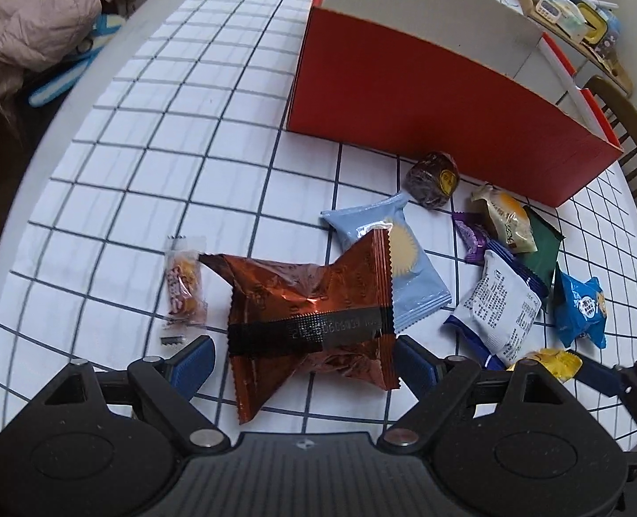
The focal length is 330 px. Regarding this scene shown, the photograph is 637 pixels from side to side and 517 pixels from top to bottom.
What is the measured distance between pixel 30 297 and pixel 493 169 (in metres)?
0.358

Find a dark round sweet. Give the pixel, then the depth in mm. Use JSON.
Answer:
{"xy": [434, 179], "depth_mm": 218}

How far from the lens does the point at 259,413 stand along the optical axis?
16.2cm

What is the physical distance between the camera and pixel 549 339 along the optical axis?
0.218 meters

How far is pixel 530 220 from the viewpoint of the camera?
0.247m

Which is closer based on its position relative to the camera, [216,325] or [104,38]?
[216,325]

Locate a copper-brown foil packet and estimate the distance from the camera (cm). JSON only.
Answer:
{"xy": [308, 307], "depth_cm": 13.0}

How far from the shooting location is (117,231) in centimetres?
18.2

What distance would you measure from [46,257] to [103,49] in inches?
9.63

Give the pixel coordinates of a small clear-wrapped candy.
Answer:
[184,285]

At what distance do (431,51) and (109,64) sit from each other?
0.952ft

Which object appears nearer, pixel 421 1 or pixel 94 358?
pixel 94 358

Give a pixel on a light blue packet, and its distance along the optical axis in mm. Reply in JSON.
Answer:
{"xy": [401, 259], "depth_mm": 196}

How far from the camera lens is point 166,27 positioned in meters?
0.272

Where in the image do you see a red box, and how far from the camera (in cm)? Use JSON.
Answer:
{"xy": [432, 100], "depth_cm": 18.9}

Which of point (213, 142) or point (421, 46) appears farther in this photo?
point (213, 142)

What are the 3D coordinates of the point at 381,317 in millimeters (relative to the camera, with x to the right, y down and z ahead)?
(29, 27, 146)

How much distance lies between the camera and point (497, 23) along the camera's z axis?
0.908 feet

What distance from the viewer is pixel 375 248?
0.509 feet

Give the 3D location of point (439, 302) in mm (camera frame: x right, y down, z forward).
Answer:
(78, 28, 203)

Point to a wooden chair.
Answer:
(631, 131)

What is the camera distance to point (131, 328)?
163mm

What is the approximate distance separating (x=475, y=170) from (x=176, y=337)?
0.254m
